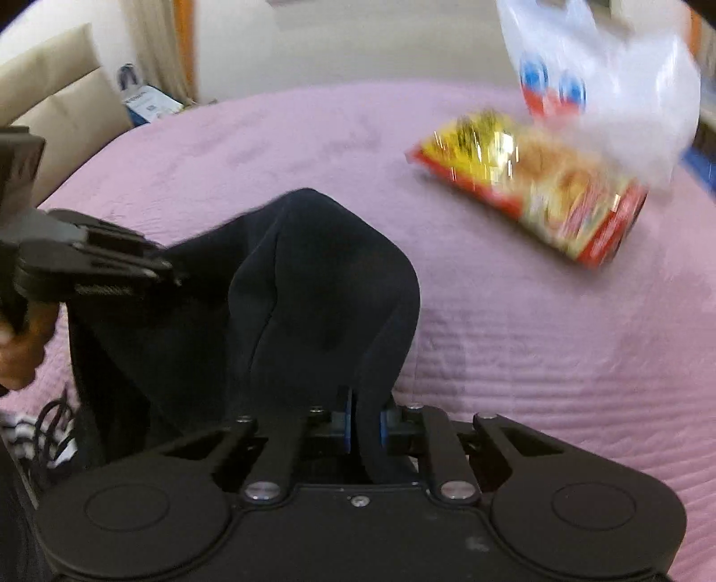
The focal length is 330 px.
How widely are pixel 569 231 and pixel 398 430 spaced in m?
0.257

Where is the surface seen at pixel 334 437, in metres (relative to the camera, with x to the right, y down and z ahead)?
(-0.008, 0.035, 0.088)

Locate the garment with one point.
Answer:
(313, 287)

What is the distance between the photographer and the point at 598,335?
21.2 centimetres

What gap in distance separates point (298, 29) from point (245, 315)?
161.0 cm

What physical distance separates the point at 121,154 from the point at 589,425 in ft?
3.711

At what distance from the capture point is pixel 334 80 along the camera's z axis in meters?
1.280

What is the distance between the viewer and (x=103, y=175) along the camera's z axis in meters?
0.613

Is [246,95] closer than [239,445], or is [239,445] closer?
[239,445]

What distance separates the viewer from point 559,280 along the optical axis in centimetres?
25.1

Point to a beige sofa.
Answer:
(54, 108)

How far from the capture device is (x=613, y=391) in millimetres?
182

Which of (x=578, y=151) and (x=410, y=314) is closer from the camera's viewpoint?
(x=410, y=314)

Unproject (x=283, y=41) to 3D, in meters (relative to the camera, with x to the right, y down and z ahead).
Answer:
(-0.366, -1.271, 1.152)

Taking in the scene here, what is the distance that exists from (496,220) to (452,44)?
1.311 meters

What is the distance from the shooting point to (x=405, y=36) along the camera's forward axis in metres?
1.064

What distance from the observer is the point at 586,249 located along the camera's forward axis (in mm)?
236

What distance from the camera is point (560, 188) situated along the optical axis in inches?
10.22

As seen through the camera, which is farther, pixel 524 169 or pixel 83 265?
pixel 524 169
